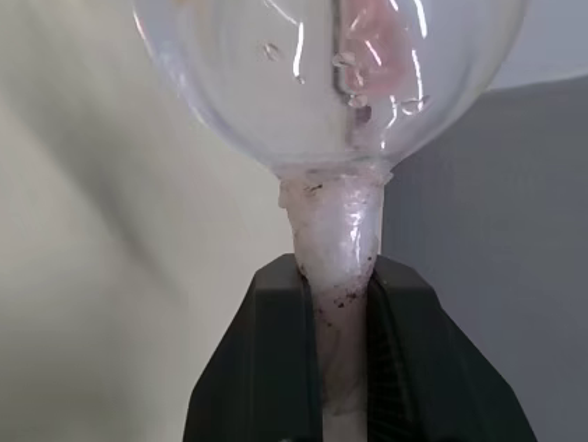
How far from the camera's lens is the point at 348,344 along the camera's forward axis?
85mm

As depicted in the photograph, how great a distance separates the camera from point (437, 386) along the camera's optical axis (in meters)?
0.07

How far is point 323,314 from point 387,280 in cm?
1.1

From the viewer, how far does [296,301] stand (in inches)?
3.02

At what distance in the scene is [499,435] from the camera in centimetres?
6.2

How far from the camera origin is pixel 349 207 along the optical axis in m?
0.08

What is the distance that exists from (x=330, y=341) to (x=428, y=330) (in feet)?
0.06

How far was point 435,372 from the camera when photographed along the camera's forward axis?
67 mm

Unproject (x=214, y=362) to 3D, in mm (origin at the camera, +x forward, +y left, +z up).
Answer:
(70, 10, -18)

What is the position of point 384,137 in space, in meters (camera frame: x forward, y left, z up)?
(0.089, -0.015, 0.013)

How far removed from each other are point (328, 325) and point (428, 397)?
22 millimetres

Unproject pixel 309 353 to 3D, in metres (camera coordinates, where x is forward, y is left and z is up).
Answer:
(0.069, -0.002, -0.016)

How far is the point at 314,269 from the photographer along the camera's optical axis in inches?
3.24

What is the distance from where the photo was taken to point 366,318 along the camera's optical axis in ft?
0.28

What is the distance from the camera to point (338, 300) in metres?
0.08
